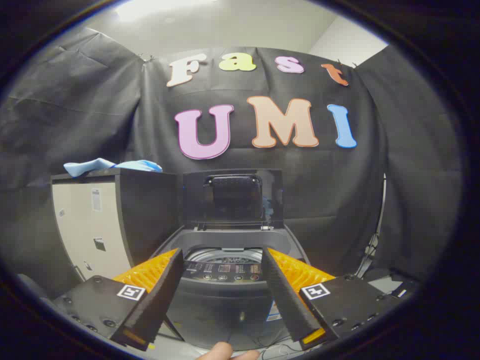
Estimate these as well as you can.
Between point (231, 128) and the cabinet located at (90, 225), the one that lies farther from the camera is point (231, 128).
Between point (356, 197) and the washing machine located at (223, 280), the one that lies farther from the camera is point (356, 197).
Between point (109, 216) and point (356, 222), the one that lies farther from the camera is point (356, 222).
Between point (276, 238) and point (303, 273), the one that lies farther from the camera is point (276, 238).
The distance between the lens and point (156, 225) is 0.45m.
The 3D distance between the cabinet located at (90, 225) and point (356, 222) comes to 1.28m.
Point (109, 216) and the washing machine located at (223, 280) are 0.31m apart.
